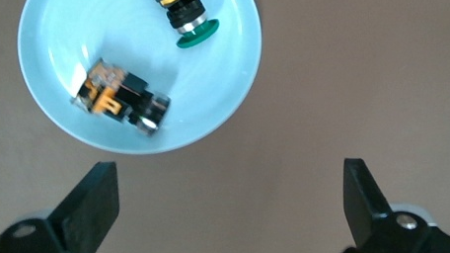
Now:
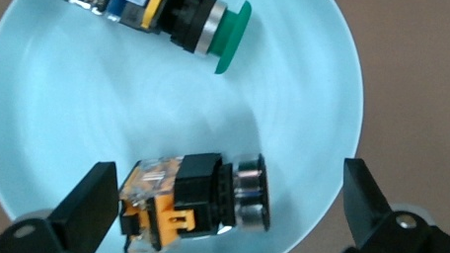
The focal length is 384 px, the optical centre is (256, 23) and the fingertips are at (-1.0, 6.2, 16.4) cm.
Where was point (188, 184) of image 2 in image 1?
[126, 92]
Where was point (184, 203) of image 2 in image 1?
[118, 98]
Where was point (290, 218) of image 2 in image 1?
[159, 137]
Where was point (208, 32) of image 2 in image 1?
[188, 27]
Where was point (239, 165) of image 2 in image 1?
[157, 98]
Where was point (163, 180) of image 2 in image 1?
[113, 79]
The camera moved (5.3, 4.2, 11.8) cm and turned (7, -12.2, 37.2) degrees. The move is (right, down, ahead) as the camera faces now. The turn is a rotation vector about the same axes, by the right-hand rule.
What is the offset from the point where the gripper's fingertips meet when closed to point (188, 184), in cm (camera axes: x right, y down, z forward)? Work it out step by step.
In image 1: (126, 92)
Lens distortion: small
Without the rotation = (126, 92) rotated by (-7, 12.2, -37.2) degrees = (286, 176)
Disparity in x = 286 - 188 = 98 px
Pixels from centre = 286 - 256 = 30 px
Depth = (focal length * move right - pixels from centre * move ahead) / disparity = (384 * 5.3 - 30 * 11.8) / 98 = (2035.2 - 354) / 98 = 1681.2 / 98 = 17.2 cm
Right of the camera = (x - centre x) * depth / focal length = (188 - 256) * 17.2 / 384 = -3.0 cm
Down from the camera = (y - centre y) * depth / focal length = (184 - 23) * 17.2 / 384 = 7.2 cm
From the fingertips = (right, down, depth) - fingertips = (-3.0, 7.2, 17.2) - (-1.0, 6.2, 16.4) = (-2.0, 1.0, 0.8) cm
Is that point where the fingertips would close? maybe
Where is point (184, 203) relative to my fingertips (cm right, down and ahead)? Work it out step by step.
In image 1: (118, 98)
Lens distortion: small
Without the rotation = (118, 98) rotated by (-7, 12.2, -37.2) degrees = (283, 185)
Disparity in x = 283 - 184 = 99 px
Pixels from centre = 283 - 256 = 27 px
Depth = (focal length * move right - pixels from centre * move ahead) / disparity = (384 * 5.3 - 27 * 11.8) / 99 = (2035.2 - 318.6) / 99 = 1716.6 / 99 = 17.3 cm
Right of the camera = (x - centre x) * depth / focal length = (184 - 256) * 17.3 / 384 = -3.2 cm
Down from the camera = (y - centre y) * depth / focal length = (203 - 23) * 17.3 / 384 = 8.1 cm
From the fingertips = (right, down, depth) - fingertips = (-3.2, 8.1, 17.3) - (-1.0, 6.2, 16.4) = (-2.2, 1.9, 0.9) cm
Is that point where the fingertips would close? no
